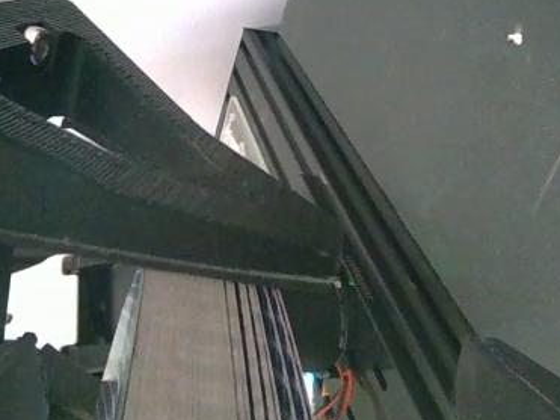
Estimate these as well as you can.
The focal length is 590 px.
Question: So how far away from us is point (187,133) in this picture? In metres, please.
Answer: 0.103 m

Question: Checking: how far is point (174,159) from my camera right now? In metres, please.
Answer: 0.104 m

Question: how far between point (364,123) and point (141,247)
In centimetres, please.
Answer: 28.9 cm

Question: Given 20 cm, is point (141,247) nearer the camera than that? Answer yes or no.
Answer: yes

